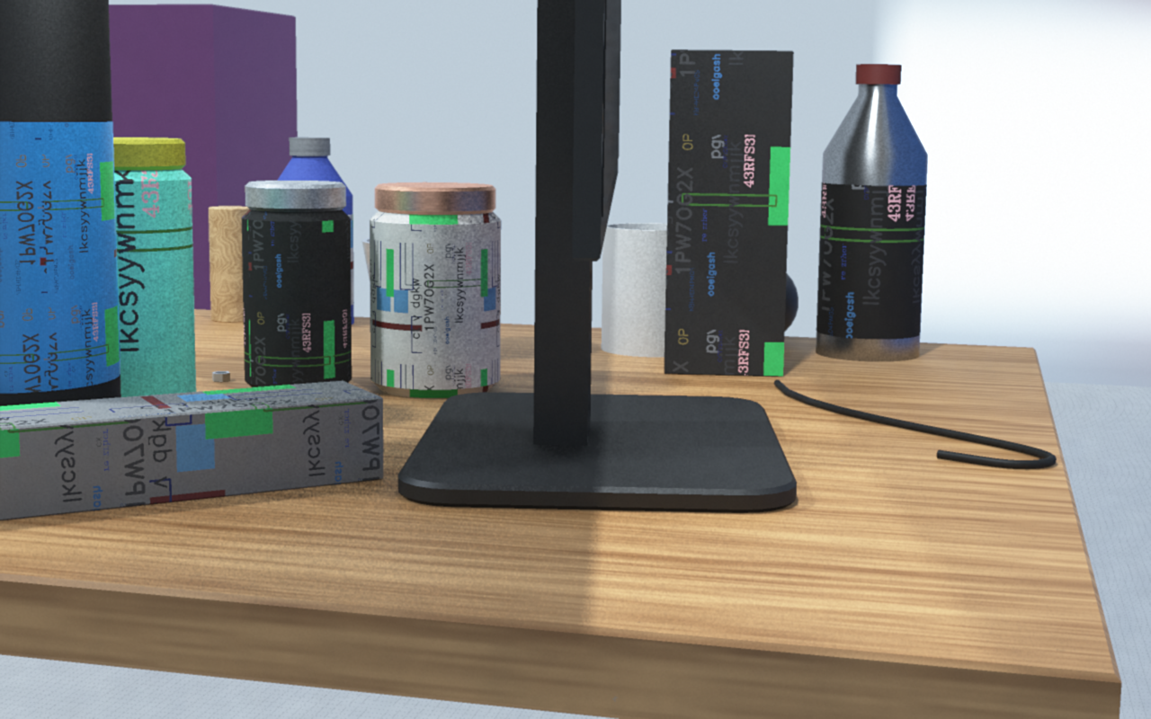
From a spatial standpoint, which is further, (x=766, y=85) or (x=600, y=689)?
(x=766, y=85)

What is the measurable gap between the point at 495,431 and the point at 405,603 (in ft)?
0.79

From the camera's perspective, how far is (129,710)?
2312 mm

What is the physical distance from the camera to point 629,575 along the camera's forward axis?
570mm

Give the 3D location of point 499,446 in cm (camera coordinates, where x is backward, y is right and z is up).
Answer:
(-73.7, -3.5, -4.0)

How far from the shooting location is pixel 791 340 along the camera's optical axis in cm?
115.9

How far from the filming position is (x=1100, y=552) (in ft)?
10.54

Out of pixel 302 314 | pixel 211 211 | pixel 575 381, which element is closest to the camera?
pixel 575 381

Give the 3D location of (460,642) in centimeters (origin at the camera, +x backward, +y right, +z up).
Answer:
(-52.3, -3.7, -9.2)

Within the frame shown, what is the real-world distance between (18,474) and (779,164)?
0.51 m

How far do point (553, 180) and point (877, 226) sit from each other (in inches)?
15.26

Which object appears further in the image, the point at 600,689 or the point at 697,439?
the point at 697,439

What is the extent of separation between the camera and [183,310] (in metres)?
0.82

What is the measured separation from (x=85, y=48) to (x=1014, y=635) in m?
0.45

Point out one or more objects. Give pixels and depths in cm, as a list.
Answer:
- box [727,211]: 98.4 cm
- jar [435,288]: 89.5 cm

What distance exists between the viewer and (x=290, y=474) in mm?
689

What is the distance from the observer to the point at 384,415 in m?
0.86

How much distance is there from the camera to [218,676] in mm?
548
